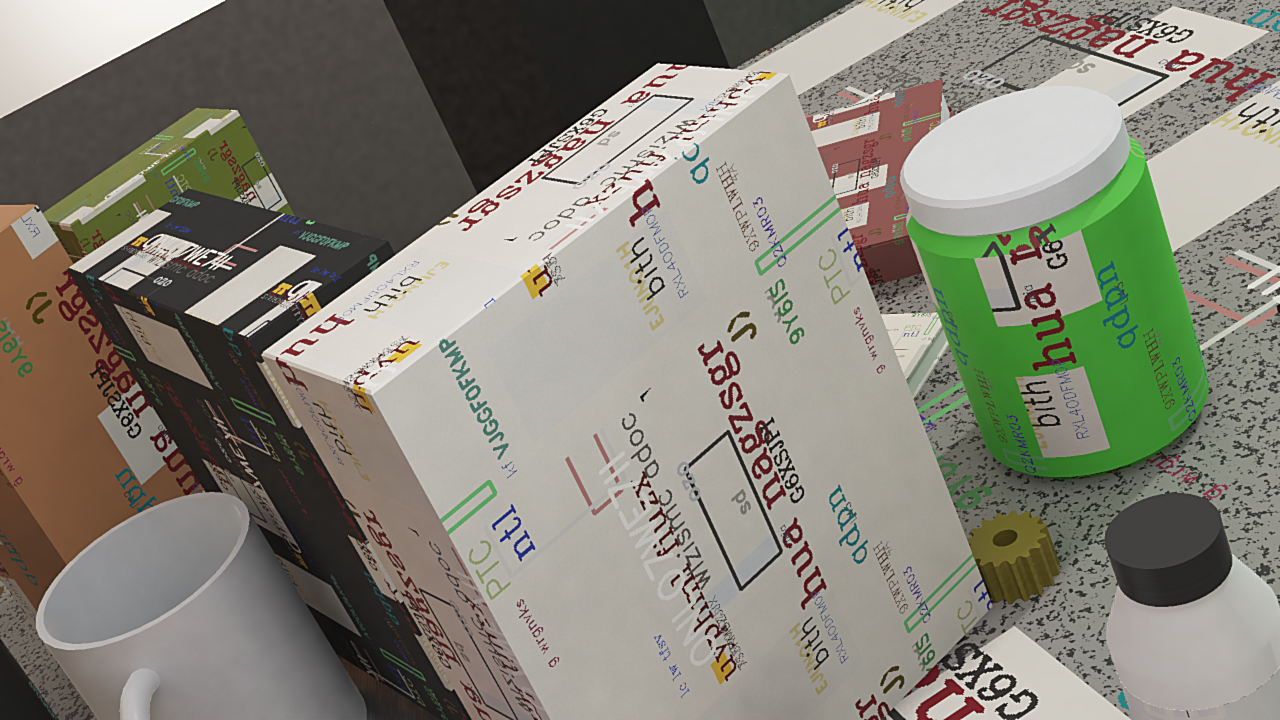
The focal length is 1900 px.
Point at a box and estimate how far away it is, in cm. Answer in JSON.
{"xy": [645, 429], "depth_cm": 54.2}
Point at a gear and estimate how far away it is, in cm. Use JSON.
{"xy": [1014, 556], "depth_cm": 64.3}
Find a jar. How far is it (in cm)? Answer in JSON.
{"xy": [1055, 282], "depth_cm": 64.2}
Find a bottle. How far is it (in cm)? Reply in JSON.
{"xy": [1189, 616], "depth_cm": 48.5}
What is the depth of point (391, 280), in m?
0.54
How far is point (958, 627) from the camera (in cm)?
64.2
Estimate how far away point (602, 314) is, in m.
0.53
